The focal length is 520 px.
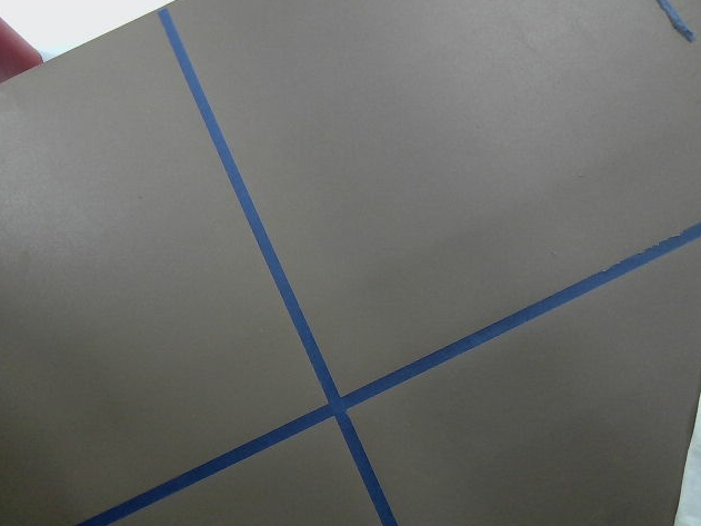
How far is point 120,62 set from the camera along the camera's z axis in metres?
0.478

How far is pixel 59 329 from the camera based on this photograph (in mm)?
427

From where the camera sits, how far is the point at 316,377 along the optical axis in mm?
403

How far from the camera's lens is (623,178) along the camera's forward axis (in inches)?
16.48

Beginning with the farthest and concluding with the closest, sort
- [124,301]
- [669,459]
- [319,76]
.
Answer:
[319,76], [124,301], [669,459]

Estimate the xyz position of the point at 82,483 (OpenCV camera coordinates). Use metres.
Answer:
(-0.208, 0.171, 0.399)

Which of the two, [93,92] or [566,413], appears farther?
[93,92]

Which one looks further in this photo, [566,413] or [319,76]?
[319,76]

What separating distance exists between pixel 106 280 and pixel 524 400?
35.1 centimetres

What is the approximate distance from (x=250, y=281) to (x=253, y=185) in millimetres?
84

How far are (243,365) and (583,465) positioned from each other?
0.265 metres

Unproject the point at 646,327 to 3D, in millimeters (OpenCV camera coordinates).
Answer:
(225, 49, 392)

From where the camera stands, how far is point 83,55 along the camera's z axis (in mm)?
483

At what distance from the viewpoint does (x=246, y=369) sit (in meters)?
0.409

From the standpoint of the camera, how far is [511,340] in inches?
15.66

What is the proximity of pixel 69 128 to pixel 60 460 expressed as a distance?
0.937 feet

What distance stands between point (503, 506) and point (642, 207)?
0.255 metres

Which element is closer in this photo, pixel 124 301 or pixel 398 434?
pixel 398 434

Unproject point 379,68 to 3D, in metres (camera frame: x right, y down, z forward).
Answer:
(0.025, -0.171, 0.456)

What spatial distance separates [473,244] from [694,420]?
0.674 ft

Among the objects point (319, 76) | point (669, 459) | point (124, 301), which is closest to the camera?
point (669, 459)

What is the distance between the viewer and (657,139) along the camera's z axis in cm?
42.3

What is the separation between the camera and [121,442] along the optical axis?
1.325 ft
